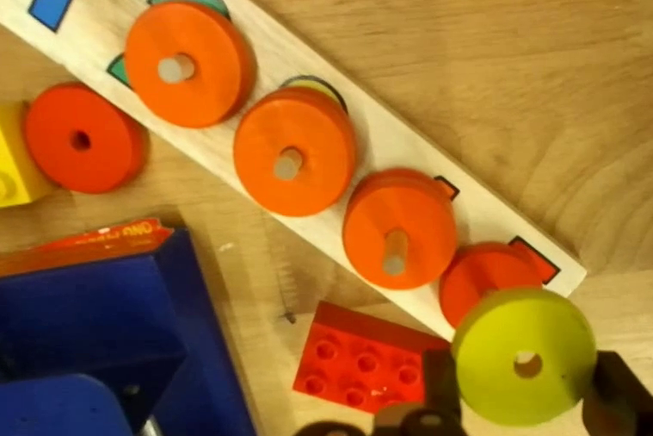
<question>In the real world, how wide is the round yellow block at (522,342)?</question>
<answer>Maybe 3.5 centimetres.</answer>
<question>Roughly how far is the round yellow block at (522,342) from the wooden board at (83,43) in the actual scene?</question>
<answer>Around 16.6 centimetres.</answer>
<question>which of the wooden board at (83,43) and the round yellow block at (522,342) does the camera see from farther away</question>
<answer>The wooden board.</answer>
